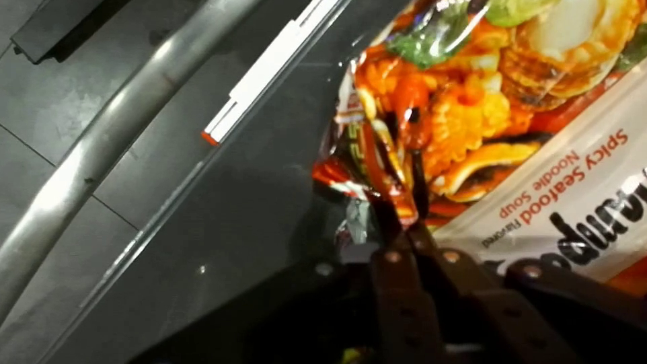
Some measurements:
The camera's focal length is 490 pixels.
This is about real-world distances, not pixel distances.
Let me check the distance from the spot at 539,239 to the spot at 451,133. 1.7 in
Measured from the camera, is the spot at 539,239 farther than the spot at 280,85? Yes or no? no
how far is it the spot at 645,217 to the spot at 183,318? 6.7 in
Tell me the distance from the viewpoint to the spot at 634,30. 6.0 in
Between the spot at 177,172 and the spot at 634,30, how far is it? 37.3 in
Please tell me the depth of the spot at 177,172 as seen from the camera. 39.9 in
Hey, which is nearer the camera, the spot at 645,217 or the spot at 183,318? the spot at 645,217
